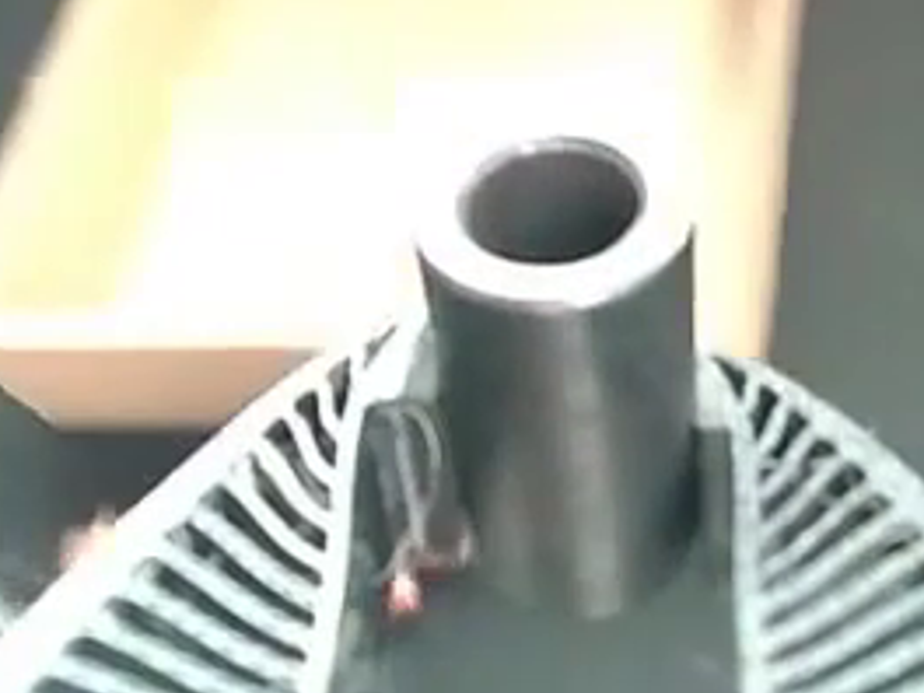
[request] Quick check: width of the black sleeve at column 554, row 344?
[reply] about 1.9 cm
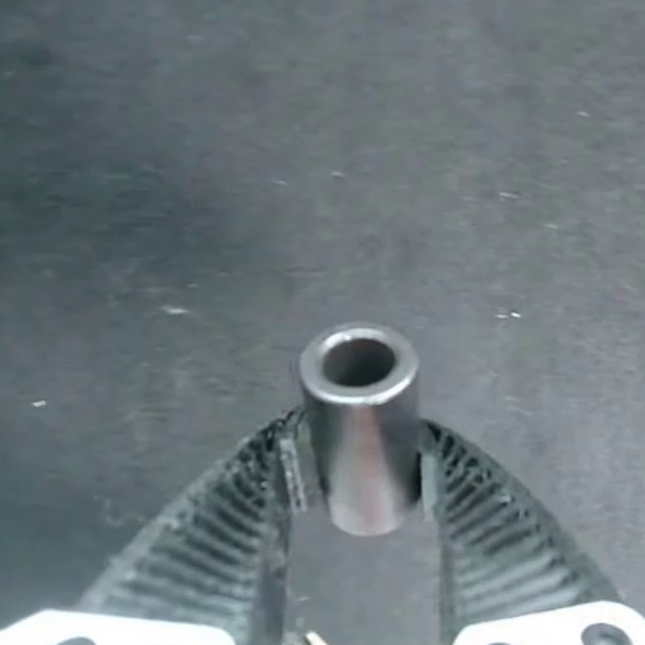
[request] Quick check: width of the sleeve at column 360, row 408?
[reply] about 1.8 cm
